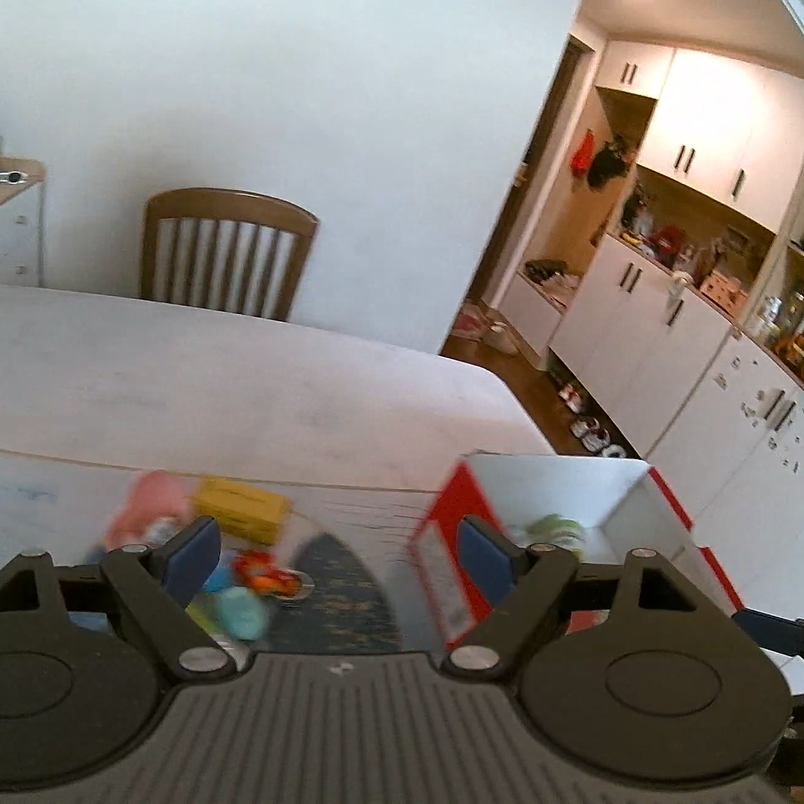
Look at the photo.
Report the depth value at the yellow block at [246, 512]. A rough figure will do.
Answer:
Maybe 35 cm.
